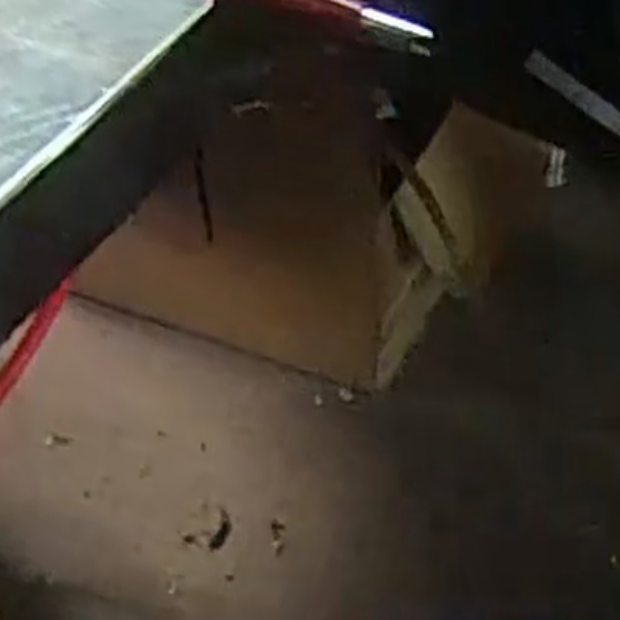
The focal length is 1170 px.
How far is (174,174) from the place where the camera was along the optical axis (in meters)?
0.975

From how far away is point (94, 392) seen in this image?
1.188 meters

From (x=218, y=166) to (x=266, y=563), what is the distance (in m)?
0.368

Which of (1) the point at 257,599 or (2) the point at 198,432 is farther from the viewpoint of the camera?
(2) the point at 198,432

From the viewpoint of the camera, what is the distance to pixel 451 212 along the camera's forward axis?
0.921 metres

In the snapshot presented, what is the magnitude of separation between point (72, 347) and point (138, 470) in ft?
0.528

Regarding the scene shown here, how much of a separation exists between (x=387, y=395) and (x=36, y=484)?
35.3cm

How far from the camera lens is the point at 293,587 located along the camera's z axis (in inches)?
41.12

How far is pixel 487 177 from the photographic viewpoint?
879mm

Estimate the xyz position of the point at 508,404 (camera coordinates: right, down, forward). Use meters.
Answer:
(0.199, 0.094, 1.157)

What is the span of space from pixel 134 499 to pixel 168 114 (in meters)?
0.427

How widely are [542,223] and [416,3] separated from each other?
338 millimetres

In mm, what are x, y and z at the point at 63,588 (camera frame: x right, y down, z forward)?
(-209, 237, 1018)

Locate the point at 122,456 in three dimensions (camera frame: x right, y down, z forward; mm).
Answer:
(-183, 143, 1163)

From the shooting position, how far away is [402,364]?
1.151m

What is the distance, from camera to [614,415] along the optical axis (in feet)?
3.593

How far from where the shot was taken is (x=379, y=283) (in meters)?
1.109

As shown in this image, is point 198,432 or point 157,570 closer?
point 157,570

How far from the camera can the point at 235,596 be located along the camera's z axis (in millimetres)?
1045

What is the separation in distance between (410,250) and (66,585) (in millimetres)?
419

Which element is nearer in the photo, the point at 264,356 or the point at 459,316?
the point at 459,316
